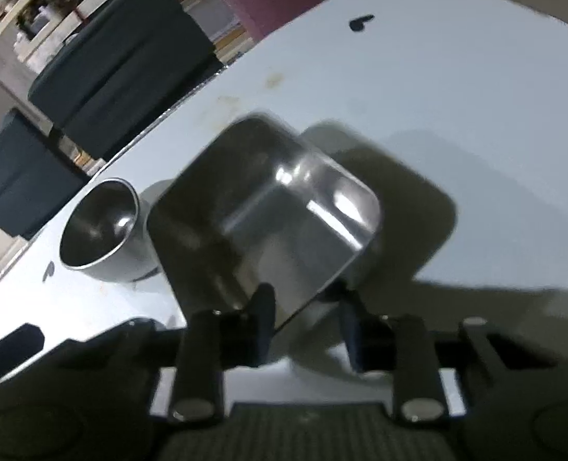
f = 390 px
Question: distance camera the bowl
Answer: I'd estimate 31.1 cm.

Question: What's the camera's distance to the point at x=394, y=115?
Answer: Depth: 23.4 cm.

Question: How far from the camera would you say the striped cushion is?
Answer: I don't see any striped cushion in this image.

